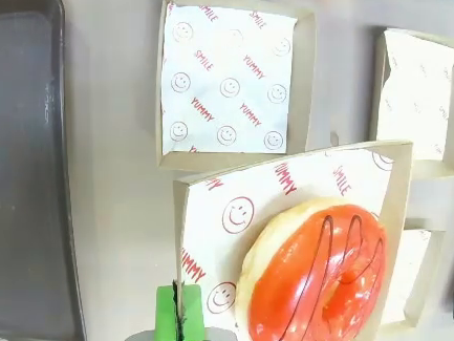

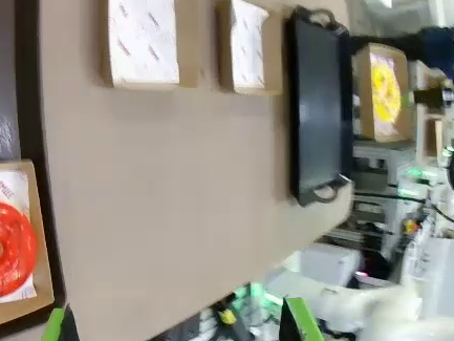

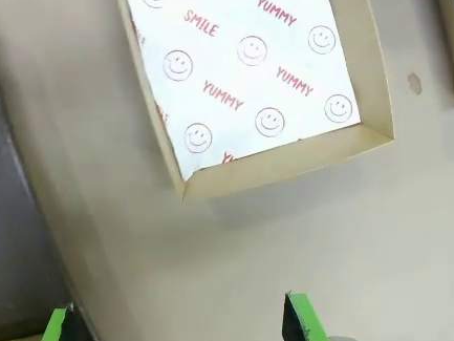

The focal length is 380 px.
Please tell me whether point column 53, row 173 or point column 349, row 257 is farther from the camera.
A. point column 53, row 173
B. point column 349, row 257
B
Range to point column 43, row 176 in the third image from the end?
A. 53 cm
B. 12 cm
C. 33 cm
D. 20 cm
C
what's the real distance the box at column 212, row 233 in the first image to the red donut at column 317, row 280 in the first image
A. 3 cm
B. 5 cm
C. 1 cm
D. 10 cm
B
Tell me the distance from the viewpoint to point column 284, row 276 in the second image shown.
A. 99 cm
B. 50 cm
A
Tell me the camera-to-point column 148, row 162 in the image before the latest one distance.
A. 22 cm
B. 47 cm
B
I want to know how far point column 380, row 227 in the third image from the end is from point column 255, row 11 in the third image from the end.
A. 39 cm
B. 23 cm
B
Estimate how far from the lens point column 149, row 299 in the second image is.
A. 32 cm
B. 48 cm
B
